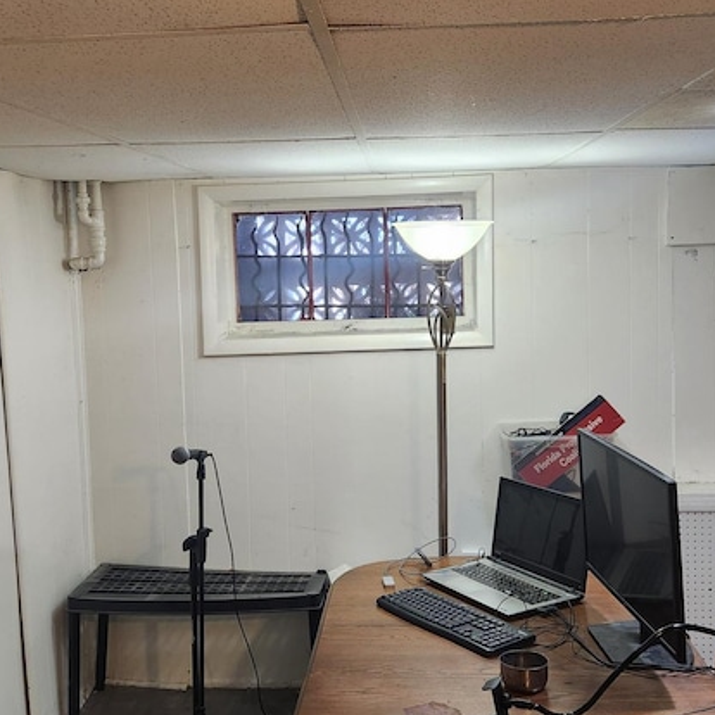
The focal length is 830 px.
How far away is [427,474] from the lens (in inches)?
137

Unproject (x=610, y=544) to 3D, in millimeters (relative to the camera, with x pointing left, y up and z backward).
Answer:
(-647, -479, -2140)

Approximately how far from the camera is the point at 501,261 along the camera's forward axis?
133 inches

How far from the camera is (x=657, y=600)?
6.21ft

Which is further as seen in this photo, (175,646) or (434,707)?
(175,646)

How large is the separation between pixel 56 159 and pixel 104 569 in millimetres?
1755

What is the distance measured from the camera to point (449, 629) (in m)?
2.22

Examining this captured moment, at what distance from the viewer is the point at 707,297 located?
335 cm

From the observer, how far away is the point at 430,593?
2.50m

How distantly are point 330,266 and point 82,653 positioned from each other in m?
1.93

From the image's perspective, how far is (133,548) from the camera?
354 centimetres

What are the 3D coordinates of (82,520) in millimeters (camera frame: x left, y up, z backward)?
(1148, -679, -3441)

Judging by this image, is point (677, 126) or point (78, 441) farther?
point (78, 441)

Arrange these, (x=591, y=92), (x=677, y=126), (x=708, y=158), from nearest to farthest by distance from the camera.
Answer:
(x=591, y=92), (x=677, y=126), (x=708, y=158)

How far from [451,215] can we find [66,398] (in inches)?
68.7

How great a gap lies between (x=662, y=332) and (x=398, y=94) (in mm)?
2106

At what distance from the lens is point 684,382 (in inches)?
133

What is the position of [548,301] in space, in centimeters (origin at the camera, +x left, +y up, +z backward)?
(-78, 23, -339)

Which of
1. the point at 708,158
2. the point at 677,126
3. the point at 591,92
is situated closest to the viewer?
the point at 591,92

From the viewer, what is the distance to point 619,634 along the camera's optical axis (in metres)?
2.18

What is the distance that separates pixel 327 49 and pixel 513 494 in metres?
1.78

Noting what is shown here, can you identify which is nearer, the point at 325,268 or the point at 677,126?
the point at 677,126

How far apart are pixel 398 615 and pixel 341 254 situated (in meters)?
1.67
